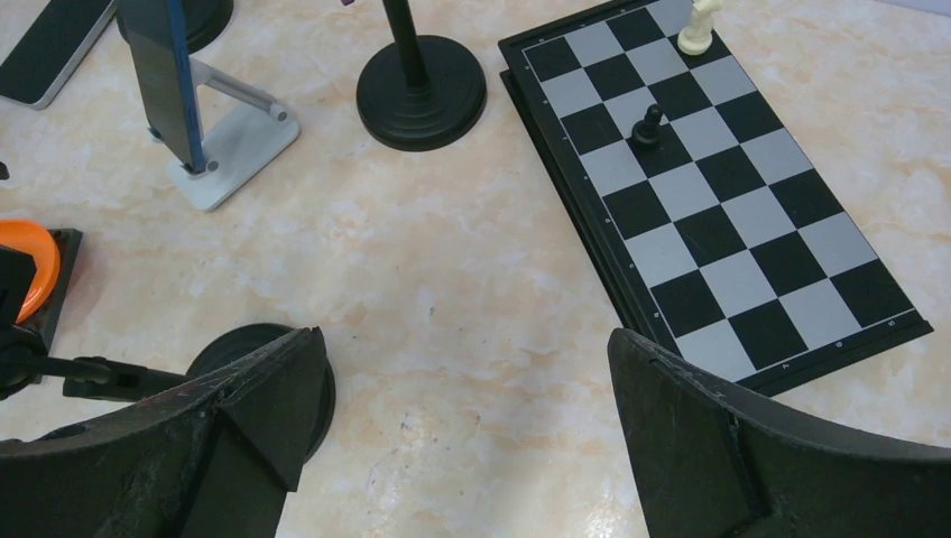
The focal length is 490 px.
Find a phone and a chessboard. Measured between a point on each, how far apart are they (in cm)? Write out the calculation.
Phone: pixel (61, 36), depth ≈ 47.6 cm
Chessboard: pixel (747, 279), depth ≈ 30.8 cm
Difference in the image plane ≈ 63.2 cm
Depth difference = 47.6 - 30.8 = 16.8 cm
Straight-line distance = sqrt(difference in the image plane^2 + depth difference^2) = sqrt(63.2^2 + 16.8^2) = 65.4 cm
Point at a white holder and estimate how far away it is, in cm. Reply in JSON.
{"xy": [259, 129], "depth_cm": 41.9}
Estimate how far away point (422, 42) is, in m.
0.425
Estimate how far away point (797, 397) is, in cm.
31.7
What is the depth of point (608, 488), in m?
0.310
